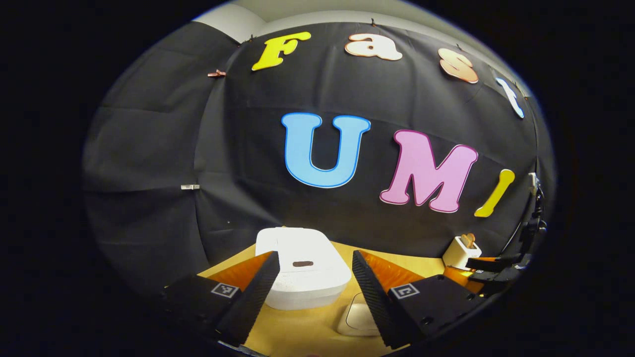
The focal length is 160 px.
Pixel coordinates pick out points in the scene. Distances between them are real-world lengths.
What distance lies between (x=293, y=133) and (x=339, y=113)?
0.649ft

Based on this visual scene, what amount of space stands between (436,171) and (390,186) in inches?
7.67

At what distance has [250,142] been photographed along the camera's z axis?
0.674 m

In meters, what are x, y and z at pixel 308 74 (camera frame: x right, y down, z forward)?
(-0.034, -0.492, 0.489)

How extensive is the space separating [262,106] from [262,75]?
0.195 meters

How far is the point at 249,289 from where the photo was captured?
0.240 ft

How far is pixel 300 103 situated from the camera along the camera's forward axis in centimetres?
54.4

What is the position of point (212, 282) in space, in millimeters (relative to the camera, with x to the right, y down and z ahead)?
(-66, 71, 64)

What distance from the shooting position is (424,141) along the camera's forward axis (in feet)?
1.443

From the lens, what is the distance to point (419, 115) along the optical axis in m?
0.415

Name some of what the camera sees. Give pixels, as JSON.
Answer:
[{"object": "closed cooker", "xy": [302, 267]}]

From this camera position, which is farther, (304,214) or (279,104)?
(304,214)

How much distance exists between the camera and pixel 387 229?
614mm

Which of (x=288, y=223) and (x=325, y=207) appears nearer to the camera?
(x=325, y=207)

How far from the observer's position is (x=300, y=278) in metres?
0.292

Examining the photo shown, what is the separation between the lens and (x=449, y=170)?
1.423ft

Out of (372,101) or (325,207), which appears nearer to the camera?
(372,101)

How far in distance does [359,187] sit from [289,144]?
0.332 meters
